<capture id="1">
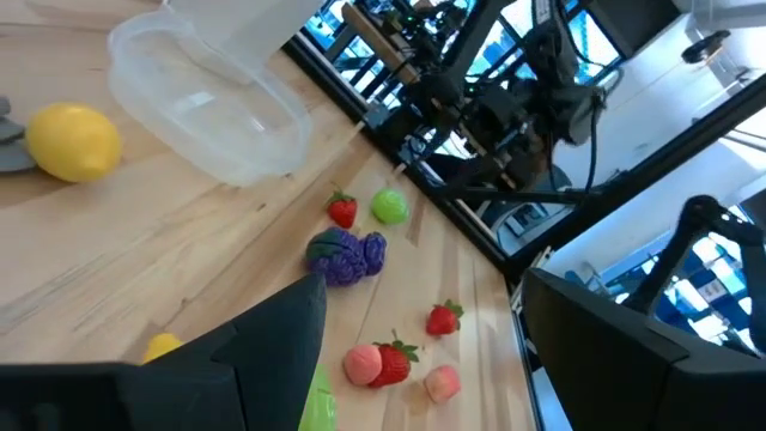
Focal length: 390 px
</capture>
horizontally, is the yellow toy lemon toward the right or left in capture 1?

left

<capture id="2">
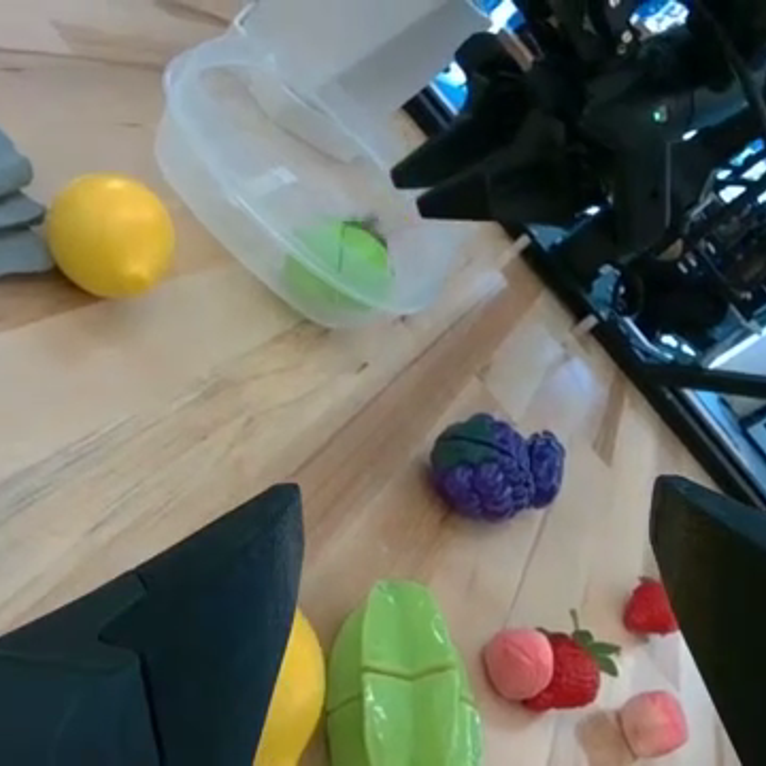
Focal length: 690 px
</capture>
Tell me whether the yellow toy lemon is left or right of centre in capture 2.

left

